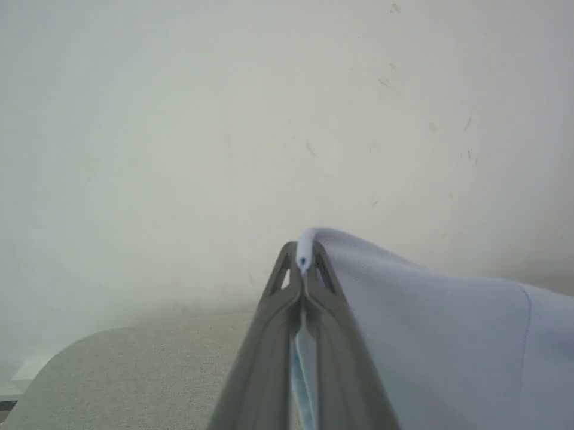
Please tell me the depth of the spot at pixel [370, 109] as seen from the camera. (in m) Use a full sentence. From where the picture was taken, the spot at pixel [370, 109] is about 0.440 m away.
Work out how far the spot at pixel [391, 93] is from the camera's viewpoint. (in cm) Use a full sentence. The spot at pixel [391, 93] sits 42.9 cm from the camera.
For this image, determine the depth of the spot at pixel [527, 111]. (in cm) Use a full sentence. In camera coordinates, the spot at pixel [527, 111] has a depth of 44.2 cm.
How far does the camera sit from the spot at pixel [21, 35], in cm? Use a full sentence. In camera coordinates, the spot at pixel [21, 35] has a depth of 38.6 cm.
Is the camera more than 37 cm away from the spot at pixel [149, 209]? yes
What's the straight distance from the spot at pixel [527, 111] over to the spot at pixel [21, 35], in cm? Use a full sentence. The real-world distance between the spot at pixel [527, 111] and the spot at pixel [21, 35] is approximately 74.4 cm.
